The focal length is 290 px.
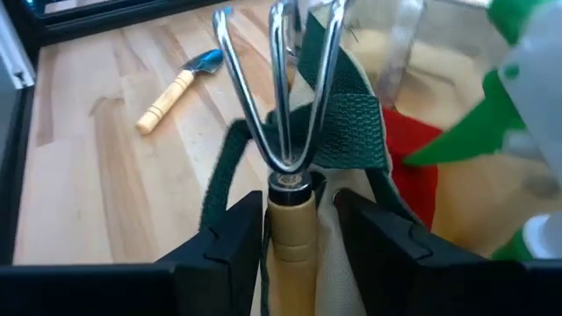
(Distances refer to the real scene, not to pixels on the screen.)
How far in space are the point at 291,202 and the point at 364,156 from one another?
2.6 centimetres

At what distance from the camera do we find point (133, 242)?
21.0 cm

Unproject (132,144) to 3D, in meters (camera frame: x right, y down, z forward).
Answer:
(-0.144, -0.010, 0.278)

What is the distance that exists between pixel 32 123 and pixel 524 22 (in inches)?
16.12

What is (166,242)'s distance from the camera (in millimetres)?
208

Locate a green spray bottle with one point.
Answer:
(519,104)

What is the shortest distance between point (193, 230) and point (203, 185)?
0.041 m

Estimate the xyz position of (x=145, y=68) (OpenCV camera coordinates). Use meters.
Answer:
(-0.175, -0.114, 0.372)

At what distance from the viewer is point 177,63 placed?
0.374 m

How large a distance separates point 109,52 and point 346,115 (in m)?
0.437

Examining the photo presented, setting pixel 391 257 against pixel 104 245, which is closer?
pixel 391 257

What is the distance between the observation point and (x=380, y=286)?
0.247ft

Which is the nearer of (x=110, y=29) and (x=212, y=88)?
(x=212, y=88)

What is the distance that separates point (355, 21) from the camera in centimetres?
14.6

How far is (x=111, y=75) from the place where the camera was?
1.192 ft

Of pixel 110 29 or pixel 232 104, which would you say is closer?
pixel 232 104

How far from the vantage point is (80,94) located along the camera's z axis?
1.116ft

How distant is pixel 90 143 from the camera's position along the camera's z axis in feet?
0.928
